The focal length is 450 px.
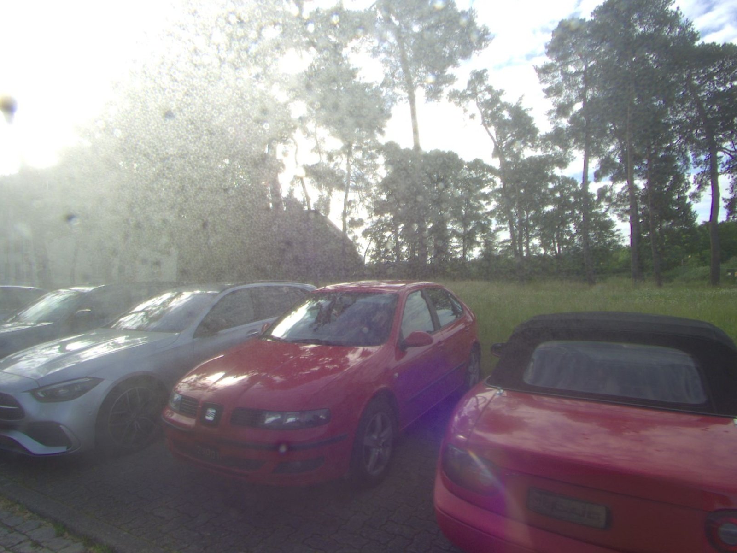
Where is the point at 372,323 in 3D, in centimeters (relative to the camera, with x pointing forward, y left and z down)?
(602, -4, 61)

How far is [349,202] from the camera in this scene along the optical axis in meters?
56.5

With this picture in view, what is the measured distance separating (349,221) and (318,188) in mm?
44439

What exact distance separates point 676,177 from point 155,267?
204ft

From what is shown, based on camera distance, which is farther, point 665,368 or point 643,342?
point 665,368

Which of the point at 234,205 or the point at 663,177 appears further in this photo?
the point at 663,177

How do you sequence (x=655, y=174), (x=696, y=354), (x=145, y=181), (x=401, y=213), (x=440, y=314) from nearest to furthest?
(x=696, y=354) < (x=440, y=314) < (x=145, y=181) < (x=655, y=174) < (x=401, y=213)

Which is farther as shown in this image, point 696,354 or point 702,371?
point 702,371

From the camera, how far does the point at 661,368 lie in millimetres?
3355

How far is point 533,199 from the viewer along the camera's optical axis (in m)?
54.0

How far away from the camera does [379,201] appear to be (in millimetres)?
54417

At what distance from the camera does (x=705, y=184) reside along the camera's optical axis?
116 ft

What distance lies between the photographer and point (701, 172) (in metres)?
35.5

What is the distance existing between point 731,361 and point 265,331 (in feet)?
12.2

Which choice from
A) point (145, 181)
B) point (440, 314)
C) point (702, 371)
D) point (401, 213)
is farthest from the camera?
point (401, 213)

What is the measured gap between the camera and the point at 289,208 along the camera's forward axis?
15152mm

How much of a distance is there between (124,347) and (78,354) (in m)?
0.38

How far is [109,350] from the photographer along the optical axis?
4094 millimetres

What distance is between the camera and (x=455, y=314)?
5362mm

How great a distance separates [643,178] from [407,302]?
52473mm

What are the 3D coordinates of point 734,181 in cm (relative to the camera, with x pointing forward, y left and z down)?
(3841, -2980, -742)

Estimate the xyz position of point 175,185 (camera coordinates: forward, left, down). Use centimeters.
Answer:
(2580, 1122, -504)

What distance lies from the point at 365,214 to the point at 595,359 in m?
56.1
